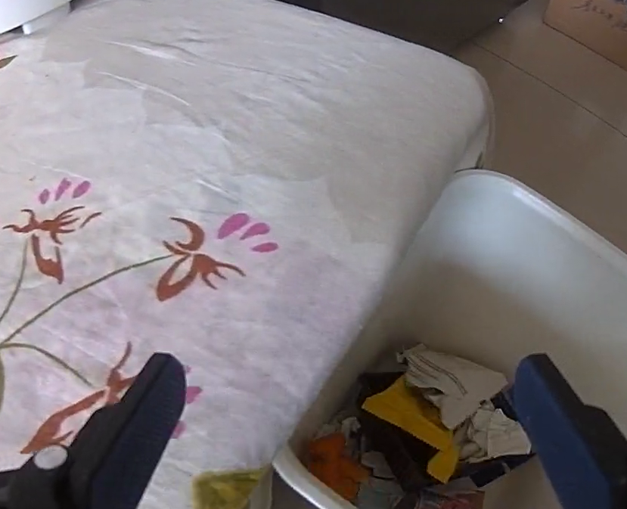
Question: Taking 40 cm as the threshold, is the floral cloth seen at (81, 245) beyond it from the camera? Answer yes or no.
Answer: no

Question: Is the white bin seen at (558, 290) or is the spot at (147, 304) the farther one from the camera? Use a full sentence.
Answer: Between the white bin seen at (558, 290) and the spot at (147, 304), the greater distance from the camera belongs to the white bin seen at (558, 290).

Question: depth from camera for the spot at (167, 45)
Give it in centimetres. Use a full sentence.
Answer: The spot at (167, 45) lies at roughly 25.8 cm from the camera.

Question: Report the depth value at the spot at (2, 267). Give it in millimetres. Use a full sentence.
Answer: From where the picture was taken, the spot at (2, 267) is about 163 mm away.

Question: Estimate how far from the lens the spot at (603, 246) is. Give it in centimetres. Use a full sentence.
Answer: The distance between the lens and the spot at (603, 246) is 25.2 cm.

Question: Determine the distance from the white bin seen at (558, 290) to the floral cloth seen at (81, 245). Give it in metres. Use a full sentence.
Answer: The white bin seen at (558, 290) and the floral cloth seen at (81, 245) are 0.294 m apart.

